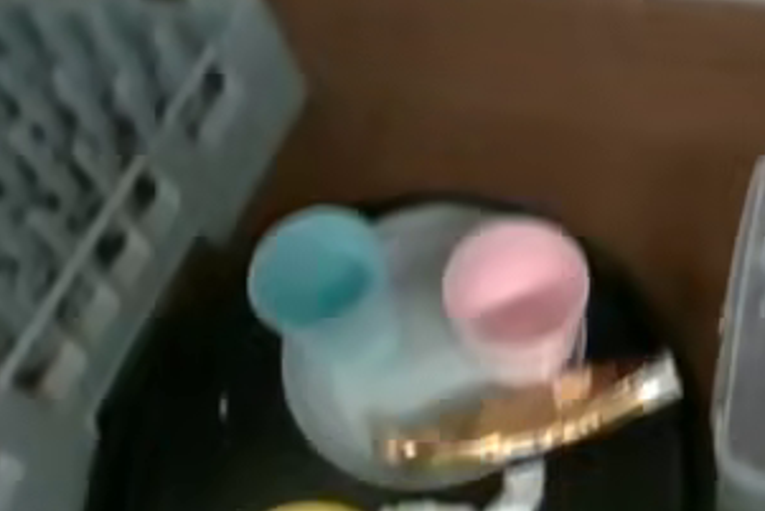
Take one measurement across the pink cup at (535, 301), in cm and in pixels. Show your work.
Physical span ≈ 7.4 cm
Opposite edges: (446, 301), (585, 301)
Span in pixels = 585 − 446 = 139 px
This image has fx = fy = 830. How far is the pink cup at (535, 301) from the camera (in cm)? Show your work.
Distance from the camera = focal length × physical span / span in pixels = 830 × 7.4 / 139 = 44.2 cm
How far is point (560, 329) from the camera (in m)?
0.420
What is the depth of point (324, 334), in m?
0.440
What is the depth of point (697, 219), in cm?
54.1
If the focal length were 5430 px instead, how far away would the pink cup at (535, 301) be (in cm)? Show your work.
Distance from the camera = focal length × physical span / span in pixels = 5430 × 7.4 / 139 = 289.1 cm
